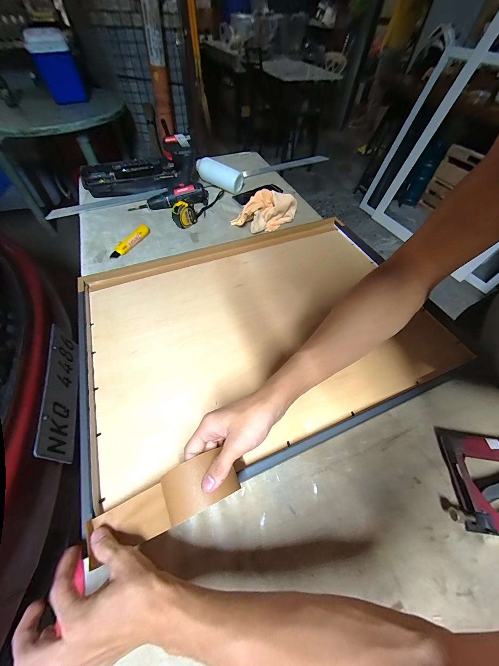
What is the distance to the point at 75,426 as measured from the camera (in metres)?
0.671

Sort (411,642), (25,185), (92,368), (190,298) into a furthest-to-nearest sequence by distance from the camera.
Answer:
(25,185), (190,298), (92,368), (411,642)

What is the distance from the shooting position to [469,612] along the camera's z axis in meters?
0.279

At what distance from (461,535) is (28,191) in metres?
3.002

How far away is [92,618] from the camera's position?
210 mm

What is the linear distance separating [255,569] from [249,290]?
46.9 cm

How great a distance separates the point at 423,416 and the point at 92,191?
1.090 m

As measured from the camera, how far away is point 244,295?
0.543 metres

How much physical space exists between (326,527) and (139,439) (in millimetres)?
298

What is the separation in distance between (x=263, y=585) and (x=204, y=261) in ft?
1.995

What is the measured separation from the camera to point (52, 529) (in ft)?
1.779

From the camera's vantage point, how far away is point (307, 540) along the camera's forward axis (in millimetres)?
315

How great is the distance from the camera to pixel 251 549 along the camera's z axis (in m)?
0.310

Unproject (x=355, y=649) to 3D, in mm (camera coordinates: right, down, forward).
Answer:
(77, 228, 172)

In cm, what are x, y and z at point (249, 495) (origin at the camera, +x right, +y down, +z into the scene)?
(0.0, 23.3, 34.3)

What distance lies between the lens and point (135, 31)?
4.591 ft

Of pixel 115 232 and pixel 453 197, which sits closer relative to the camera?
pixel 453 197

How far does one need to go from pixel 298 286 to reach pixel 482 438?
41.7 centimetres

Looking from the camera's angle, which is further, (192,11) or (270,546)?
(192,11)

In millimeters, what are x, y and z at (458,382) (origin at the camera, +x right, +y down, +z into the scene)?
(393, 92, 449)

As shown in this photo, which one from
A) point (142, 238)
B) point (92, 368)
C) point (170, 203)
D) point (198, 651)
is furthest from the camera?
point (170, 203)

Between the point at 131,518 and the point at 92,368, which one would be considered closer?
the point at 131,518

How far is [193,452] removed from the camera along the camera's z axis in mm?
265
